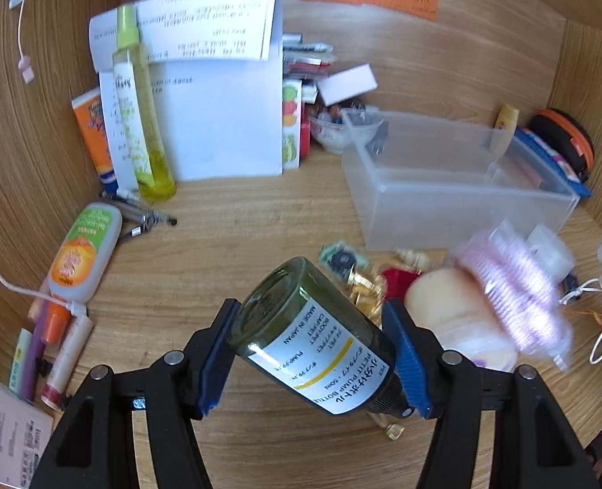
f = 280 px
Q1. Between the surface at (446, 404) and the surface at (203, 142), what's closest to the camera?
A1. the surface at (446, 404)

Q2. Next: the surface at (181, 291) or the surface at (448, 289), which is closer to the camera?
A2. the surface at (448, 289)

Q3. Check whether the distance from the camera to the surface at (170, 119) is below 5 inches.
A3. nope

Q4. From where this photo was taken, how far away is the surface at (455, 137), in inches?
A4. roughly 11.9 inches

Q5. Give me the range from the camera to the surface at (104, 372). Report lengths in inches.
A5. roughly 2.4 inches

